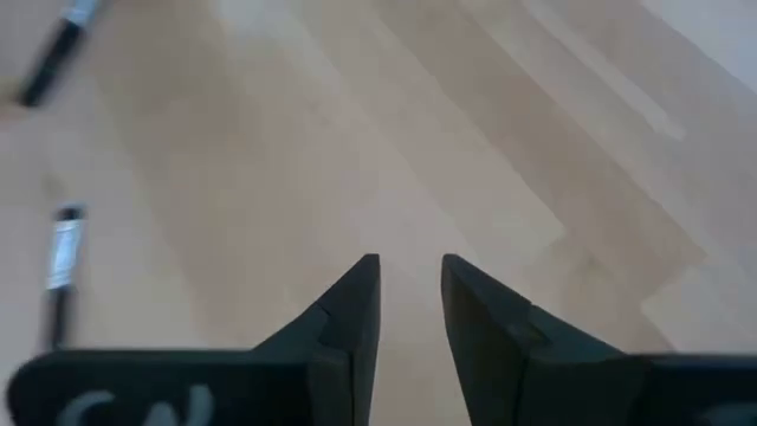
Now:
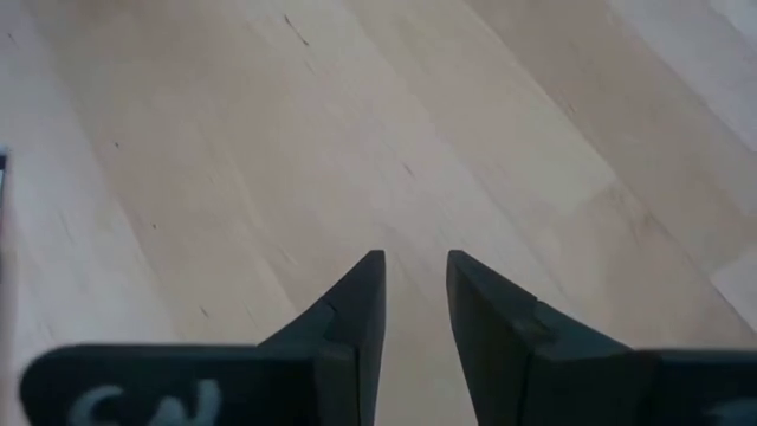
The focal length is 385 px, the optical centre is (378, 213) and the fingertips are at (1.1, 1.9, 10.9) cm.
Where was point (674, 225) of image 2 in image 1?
[612, 266]
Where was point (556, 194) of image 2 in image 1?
[519, 243]
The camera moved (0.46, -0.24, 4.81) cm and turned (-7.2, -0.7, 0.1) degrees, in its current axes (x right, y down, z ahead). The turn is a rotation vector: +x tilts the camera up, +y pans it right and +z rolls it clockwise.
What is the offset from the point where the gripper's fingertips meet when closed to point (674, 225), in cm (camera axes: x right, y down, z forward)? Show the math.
Match in image 1: (612, 266)
Lens distortion: small
Without the rotation = (612, 266) rotated by (7.2, 0.7, -0.1) degrees = (616, 217)
Parallax in x = 616 - 674 = -58 px
Pixels from centre = 616 - 378 = 238 px
Depth = (focal length * move right - pixels from centre * move ahead) / parallax = (385 * 0.46 - 238 * 4.81) / (-58) = (177.1 - 1144.78) / (-58) = -967.68 / (-58) = 16.7 cm
Right of the camera ≈ 13.1 cm
Down from the camera ≈ 0.5 cm
Offset = (right, down, depth) - fingertips = (13.1, 0.5, 16.7) - (1.1, 1.9, 10.9) = (12.0, -1.4, 5.8) cm
Between the fingers? no
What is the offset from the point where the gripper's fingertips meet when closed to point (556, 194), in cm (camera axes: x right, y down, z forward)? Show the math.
Match in image 1: (519, 243)
Lens distortion: small
Without the rotation = (519, 243) rotated by (7.2, 0.7, -0.1) degrees = (524, 194)
Parallax in x = 524 - 556 = -32 px
Pixels from centre = 524 - 378 = 146 px
Depth = (focal length * move right - pixels from centre * move ahead) / parallax = (385 * 0.46 - 146 * 4.81) / (-32) = (177.1 - 702.26) / (-32) = -525.16 / (-32) = 16.4 cm
Right of the camera = (x - centre x) * depth / focal length = (556 - 378) * 16.4 / 385 = 7.6 cm
Down from the camera = (y - centre y) * depth / focal length = (194 - 213) * 16.4 / 385 = -0.8 cm
Offset = (right, down, depth) - fingertips = (7.6, -0.8, 16.4) - (1.1, 1.9, 10.9) = (6.5, -2.7, 5.5) cm
Between the fingers? no
